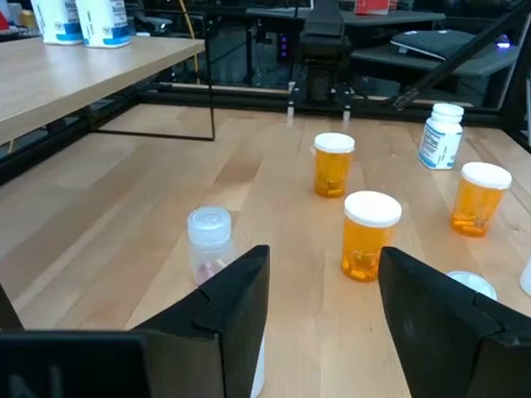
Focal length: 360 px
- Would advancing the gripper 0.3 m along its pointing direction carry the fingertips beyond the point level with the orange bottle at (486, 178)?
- yes
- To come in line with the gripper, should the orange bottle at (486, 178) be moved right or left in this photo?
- left
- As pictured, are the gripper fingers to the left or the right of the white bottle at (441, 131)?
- left
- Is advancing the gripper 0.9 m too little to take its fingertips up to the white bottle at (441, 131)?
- no
